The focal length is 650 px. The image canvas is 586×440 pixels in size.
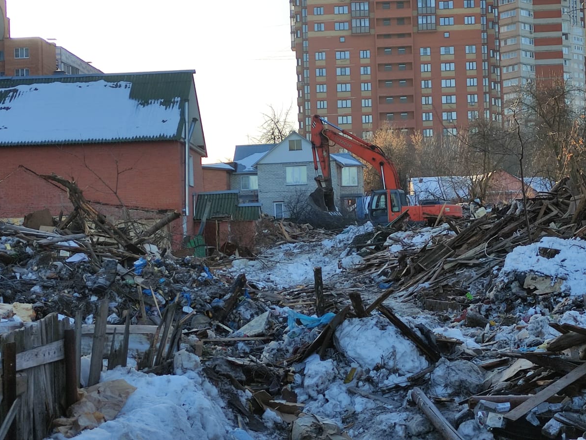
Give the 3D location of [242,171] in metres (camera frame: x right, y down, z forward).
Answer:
(-3.98, -3.84, 51.82)

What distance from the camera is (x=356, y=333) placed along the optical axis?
9001 mm

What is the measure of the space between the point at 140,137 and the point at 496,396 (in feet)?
76.1

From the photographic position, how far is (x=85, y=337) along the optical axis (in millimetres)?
7360

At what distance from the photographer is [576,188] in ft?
47.4

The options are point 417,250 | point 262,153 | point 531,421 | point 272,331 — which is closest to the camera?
point 531,421

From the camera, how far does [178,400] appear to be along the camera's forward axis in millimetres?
6242

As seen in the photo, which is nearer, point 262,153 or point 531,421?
point 531,421

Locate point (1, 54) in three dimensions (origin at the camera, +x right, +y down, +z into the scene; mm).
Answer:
(-31802, -18034, 72415)

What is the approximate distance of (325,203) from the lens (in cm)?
3255

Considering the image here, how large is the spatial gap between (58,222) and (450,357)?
11263mm

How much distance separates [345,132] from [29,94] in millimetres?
14411

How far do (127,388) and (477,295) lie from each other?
889cm

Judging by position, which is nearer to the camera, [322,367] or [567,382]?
[567,382]

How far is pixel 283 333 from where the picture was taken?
10642 mm

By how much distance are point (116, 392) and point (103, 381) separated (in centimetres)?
35

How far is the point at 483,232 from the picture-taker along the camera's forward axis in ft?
52.1

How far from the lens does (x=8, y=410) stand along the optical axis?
188 inches

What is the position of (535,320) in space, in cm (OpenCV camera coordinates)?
(378, 156, 998)

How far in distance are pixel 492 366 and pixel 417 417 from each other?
5.50 feet

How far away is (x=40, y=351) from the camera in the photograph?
5190 mm

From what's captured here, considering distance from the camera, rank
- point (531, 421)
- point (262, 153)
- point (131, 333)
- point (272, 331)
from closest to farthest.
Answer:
point (531, 421) < point (131, 333) < point (272, 331) < point (262, 153)

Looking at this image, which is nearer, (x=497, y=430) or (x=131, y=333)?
(x=497, y=430)
